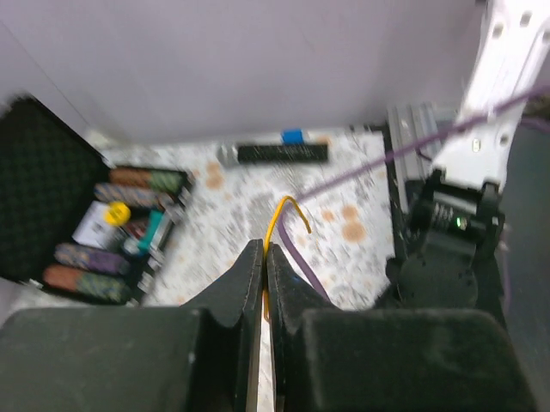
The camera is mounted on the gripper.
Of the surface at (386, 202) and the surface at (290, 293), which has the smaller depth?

The surface at (290, 293).

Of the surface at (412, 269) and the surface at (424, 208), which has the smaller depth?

The surface at (412, 269).

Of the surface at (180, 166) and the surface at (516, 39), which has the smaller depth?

The surface at (516, 39).

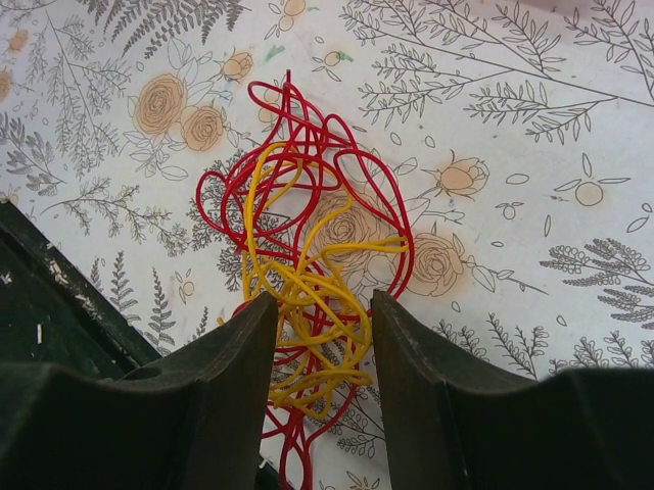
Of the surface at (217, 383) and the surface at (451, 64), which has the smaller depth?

The surface at (217, 383).

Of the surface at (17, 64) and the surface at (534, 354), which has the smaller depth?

The surface at (534, 354).

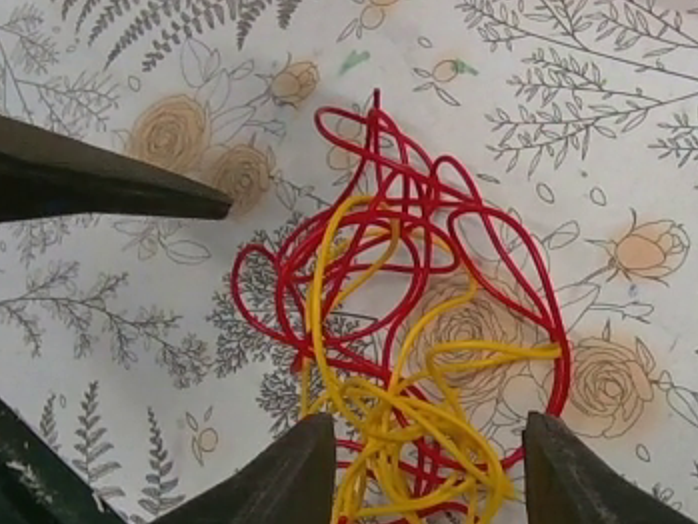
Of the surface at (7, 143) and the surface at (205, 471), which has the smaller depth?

The surface at (7, 143).

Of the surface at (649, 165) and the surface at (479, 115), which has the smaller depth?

The surface at (649, 165).

